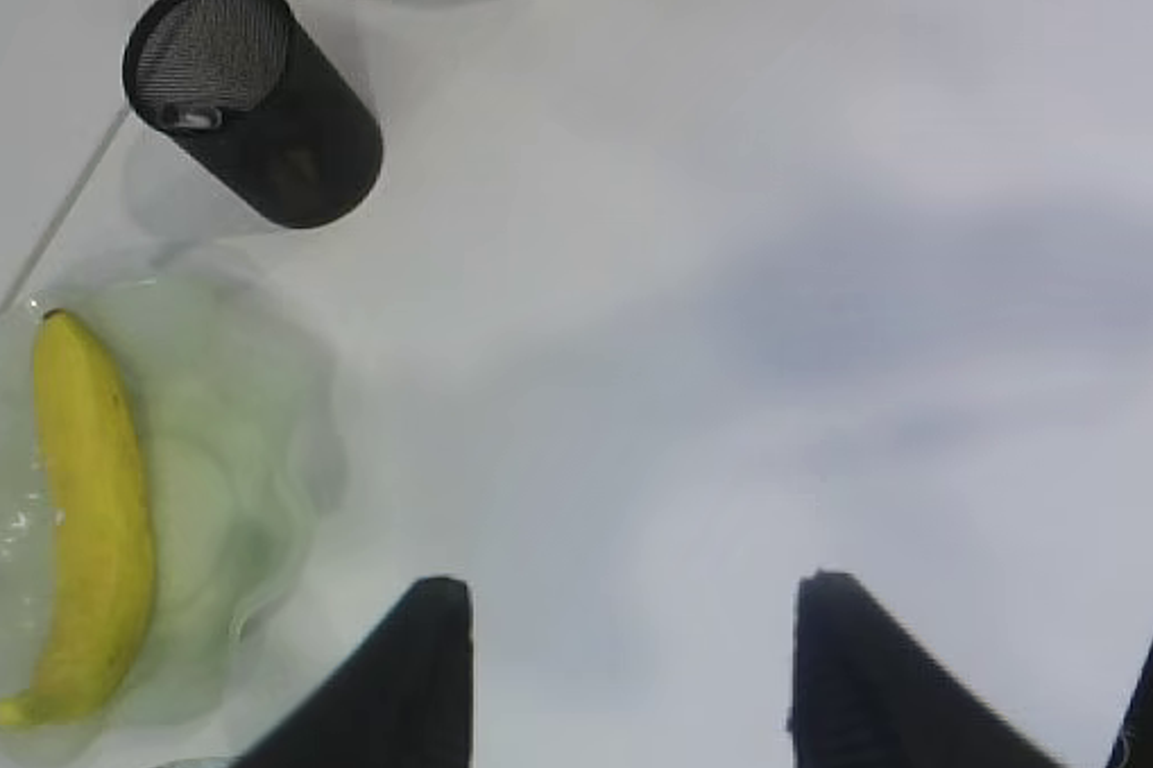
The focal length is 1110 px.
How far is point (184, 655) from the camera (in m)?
0.515
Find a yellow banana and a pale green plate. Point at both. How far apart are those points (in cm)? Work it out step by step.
Yellow banana: at (82, 415), depth: about 51.6 cm
Pale green plate: at (225, 377), depth: about 54.3 cm
Offset in the image plane: about 5.8 cm
Depth offset = 54.3 - 51.6 = 2.7 cm
Straight-line distance = sqrt(offset in the image plane^2 + depth offset^2) = sqrt(5.8^2 + 2.7^2) = 6.4 cm
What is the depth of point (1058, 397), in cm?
48.0
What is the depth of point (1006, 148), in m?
0.516
